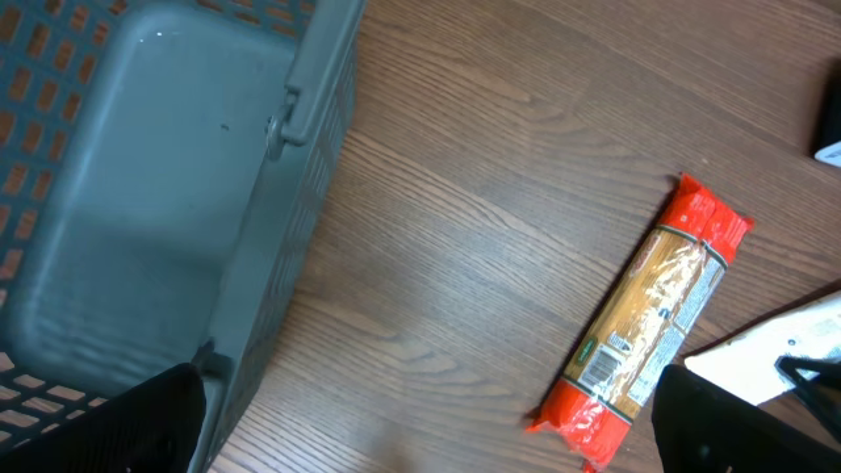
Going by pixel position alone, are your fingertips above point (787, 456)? Yes.
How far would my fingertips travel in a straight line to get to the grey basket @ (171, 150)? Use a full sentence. From the fingertips, the distance to the grey basket comes to 41.6 cm.
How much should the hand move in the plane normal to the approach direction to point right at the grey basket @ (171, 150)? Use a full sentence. The alignment correction needed for the grey basket @ (171, 150) in gripper coordinates is 24.4 cm to the left and 3.2 cm down.
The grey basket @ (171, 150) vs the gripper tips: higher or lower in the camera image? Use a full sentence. The grey basket @ (171, 150) is higher in the camera image.
